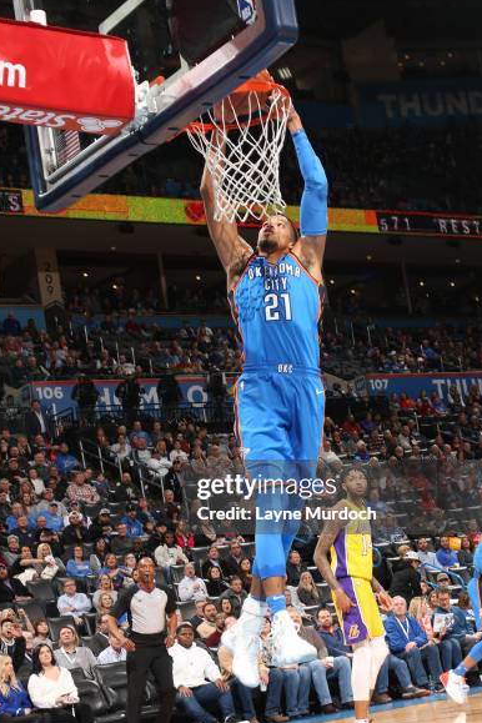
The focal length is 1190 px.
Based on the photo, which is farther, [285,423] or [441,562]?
[441,562]

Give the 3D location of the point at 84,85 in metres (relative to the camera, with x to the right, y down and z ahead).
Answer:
(-0.80, -1.40, 6.06)

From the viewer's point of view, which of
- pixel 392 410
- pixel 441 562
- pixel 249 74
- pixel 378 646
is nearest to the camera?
pixel 249 74

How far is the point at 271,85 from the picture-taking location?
20.2 feet

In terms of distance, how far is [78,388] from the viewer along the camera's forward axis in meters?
22.1

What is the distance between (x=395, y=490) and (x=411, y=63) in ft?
81.5

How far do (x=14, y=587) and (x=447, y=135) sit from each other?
28.2 metres

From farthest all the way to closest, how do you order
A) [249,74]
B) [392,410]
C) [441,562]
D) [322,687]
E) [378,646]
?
[392,410], [441,562], [322,687], [378,646], [249,74]

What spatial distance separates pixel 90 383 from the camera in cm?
2217

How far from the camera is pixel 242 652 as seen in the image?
18.3 ft

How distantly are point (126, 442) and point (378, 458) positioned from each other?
462 centimetres

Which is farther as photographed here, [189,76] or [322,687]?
[322,687]

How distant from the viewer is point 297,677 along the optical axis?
42.2 ft

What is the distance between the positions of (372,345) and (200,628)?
59.6ft

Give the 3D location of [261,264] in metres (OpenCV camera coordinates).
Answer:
(0.11, -0.51, 6.21)

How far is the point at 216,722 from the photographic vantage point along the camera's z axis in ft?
40.1

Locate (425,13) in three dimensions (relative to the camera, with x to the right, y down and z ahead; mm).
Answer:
(6170, -11669, 39956)

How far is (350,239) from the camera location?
106 ft

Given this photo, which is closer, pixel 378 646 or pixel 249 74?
pixel 249 74

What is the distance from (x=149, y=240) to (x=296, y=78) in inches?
460

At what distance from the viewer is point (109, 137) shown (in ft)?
21.0

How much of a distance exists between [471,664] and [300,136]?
6.60 metres

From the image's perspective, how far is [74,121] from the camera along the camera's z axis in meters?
6.13
